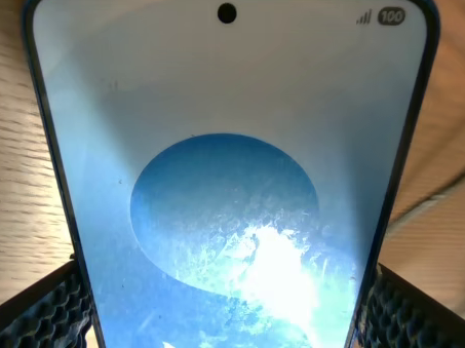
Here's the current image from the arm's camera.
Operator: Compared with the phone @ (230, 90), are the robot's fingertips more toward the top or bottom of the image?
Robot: Bottom.
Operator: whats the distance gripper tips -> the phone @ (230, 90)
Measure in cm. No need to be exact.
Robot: 6 centimeters.
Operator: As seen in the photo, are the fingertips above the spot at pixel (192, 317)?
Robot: Yes.
